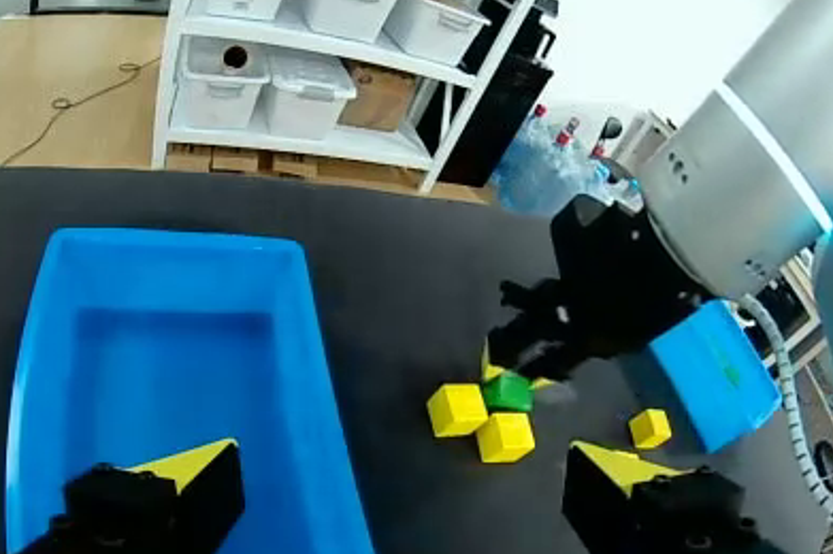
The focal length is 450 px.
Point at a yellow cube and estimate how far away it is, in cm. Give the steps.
Location: (454, 408)
Edges: (431, 415), (483, 402)
Size in the image = √((483 - 431)² + (415 - 402)²) = 54 px
True size ≈ 3.9 cm
Distance from the camera = focal length × true size / size in the image = 450 × 3.9 / 54 = 32.5 cm
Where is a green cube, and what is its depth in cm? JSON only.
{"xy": [505, 393], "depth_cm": 34.0}
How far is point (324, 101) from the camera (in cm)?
142.0
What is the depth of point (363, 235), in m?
0.44
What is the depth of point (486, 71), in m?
1.51
